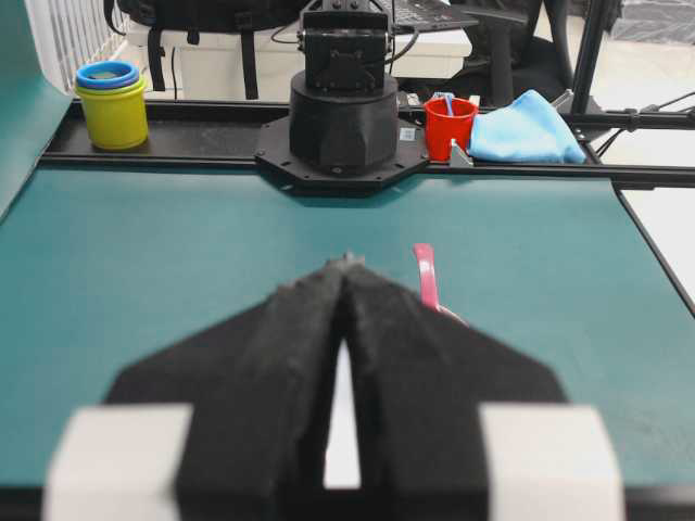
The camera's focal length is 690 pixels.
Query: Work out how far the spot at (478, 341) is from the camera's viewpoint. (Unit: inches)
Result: About 3.1 inches
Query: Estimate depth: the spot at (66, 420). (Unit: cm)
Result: About 47.8 centimeters
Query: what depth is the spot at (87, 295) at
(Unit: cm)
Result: About 59.5 centimeters
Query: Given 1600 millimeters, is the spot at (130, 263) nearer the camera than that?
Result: Yes
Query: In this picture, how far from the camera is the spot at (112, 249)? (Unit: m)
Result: About 0.655 meters
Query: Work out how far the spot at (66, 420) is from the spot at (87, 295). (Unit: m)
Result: About 0.144 meters
